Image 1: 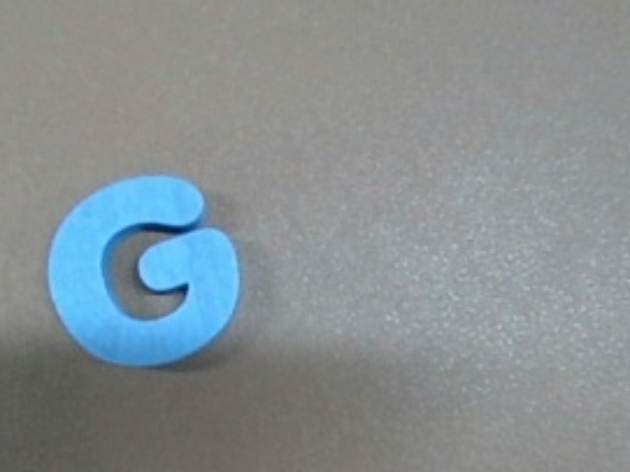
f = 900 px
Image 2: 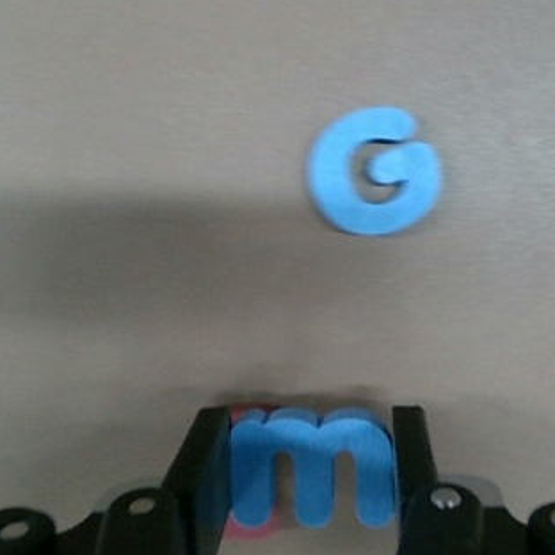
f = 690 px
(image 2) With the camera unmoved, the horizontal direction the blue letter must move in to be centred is left.
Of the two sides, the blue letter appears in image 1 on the left.
